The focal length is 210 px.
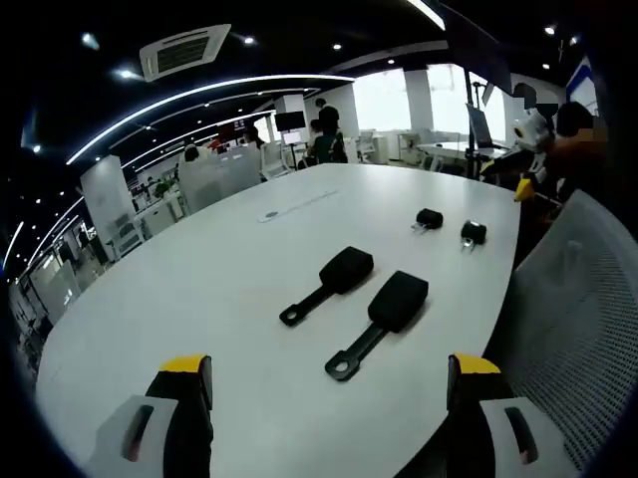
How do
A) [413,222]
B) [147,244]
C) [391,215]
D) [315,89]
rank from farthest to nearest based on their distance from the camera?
[315,89], [147,244], [391,215], [413,222]

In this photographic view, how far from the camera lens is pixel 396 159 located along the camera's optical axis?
4.207 m

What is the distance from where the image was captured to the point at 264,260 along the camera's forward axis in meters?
0.410

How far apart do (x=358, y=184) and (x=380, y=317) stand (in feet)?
2.080

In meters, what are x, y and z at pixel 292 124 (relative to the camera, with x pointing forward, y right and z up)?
(3.050, -0.596, 2.187)

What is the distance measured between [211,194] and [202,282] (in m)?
0.867

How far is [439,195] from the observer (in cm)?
55.8

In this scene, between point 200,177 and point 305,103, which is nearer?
point 200,177

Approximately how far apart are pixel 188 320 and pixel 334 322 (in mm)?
251

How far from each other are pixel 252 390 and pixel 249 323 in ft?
0.351

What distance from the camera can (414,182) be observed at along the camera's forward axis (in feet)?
2.284

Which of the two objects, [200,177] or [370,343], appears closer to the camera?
[370,343]

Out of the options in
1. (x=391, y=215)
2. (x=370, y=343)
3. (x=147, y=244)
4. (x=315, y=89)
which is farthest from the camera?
(x=315, y=89)

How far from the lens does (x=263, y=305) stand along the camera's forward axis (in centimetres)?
30.3

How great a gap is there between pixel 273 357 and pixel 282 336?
0.032 metres

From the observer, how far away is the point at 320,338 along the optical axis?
0.783 feet

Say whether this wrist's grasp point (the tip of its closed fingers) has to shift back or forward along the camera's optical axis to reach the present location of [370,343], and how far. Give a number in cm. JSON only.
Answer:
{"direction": "forward", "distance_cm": 10.0}

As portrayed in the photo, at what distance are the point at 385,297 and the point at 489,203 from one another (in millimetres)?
504

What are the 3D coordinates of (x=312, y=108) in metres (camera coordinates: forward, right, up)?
(5.332, -0.471, 4.487)

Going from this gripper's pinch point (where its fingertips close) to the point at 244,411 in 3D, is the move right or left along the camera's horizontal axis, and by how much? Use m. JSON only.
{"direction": "left", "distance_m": 0.091}

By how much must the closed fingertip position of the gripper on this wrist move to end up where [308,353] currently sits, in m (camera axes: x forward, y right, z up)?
(0.107, -0.026, -0.055)

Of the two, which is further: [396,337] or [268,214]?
[268,214]

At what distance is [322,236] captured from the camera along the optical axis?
451mm

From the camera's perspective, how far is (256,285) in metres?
0.346

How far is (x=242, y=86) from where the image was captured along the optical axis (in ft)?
11.335

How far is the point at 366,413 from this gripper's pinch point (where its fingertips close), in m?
0.101

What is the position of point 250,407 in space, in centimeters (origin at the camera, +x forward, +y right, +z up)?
(16.8, -8.1, -16.1)
